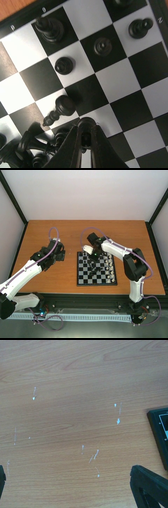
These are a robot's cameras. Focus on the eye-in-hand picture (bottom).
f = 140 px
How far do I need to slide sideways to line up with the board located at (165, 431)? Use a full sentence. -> The left/right gap between the gripper fingers and the board located at (165, 431) measures 18.1 centimetres right.
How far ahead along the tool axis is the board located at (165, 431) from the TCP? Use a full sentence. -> The approach depth from the fingertips to the board located at (165, 431) is about 15.1 centimetres.
